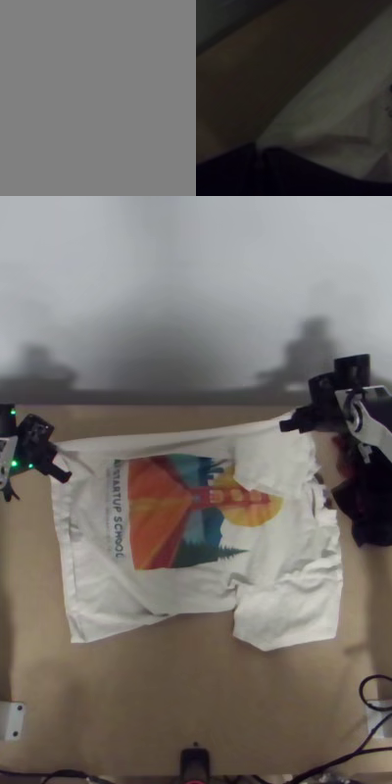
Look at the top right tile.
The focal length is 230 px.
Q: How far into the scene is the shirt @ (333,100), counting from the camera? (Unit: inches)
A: Estimated at 5.7 inches.
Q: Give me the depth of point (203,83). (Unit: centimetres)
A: The depth is 23.8 centimetres.
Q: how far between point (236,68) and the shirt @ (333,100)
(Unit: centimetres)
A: approx 13.3 centimetres
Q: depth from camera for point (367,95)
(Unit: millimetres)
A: The camera is 156 millimetres from point (367,95).
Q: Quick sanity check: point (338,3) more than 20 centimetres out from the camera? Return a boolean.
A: True
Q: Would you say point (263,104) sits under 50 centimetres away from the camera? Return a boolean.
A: True
